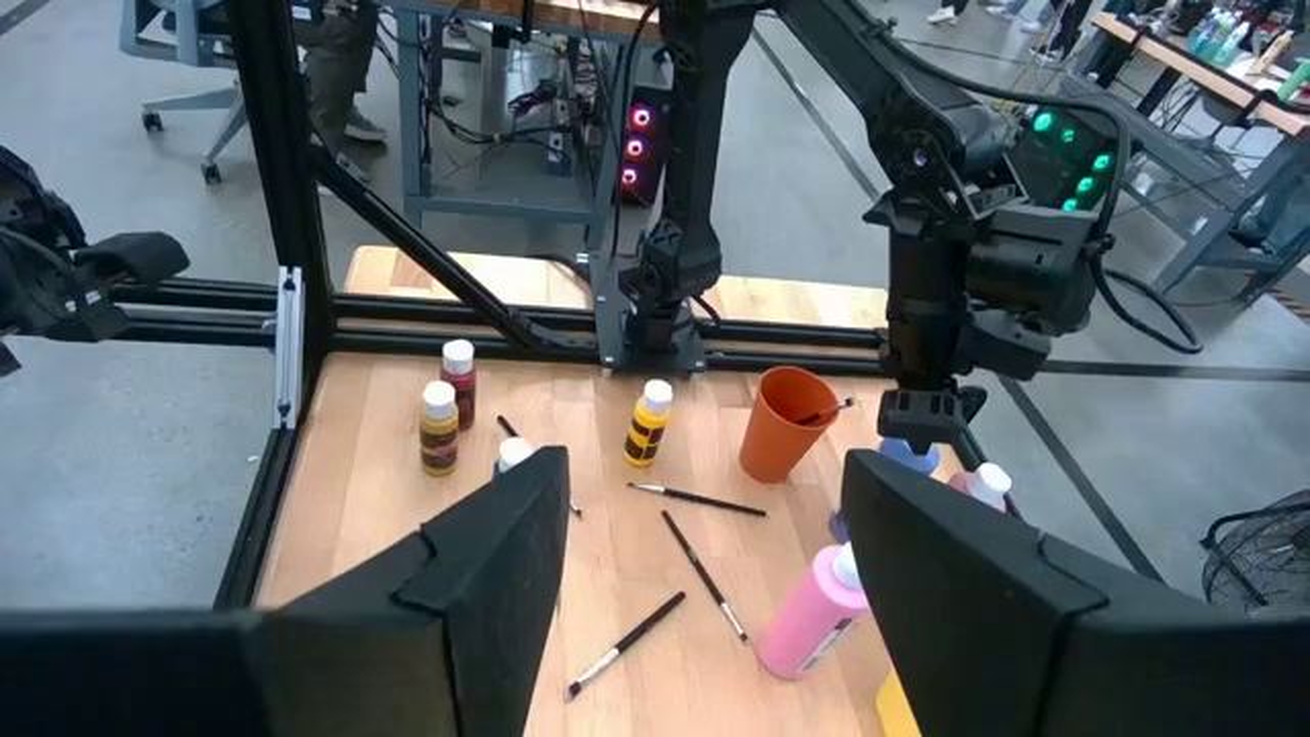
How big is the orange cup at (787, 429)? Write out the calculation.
Actual span ~ 12.1 cm
Edge pixels: (770, 482), (807, 371)
Span in the image = sqrt((807 - 770)**2 + (482 - 371)**2) = 117 px
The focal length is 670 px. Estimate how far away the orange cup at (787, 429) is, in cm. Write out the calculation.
Depth = focal length * actual span / span in the image = 670 * 12.1 / 117 = 69.3 cm
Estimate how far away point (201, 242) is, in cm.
199.0
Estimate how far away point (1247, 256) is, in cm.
293.8
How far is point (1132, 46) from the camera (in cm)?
309.0
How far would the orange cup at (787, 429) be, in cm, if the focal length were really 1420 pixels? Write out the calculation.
Depth = focal length * actual span / span in the image = 1420 * 12.1 / 117 = 146.9 cm
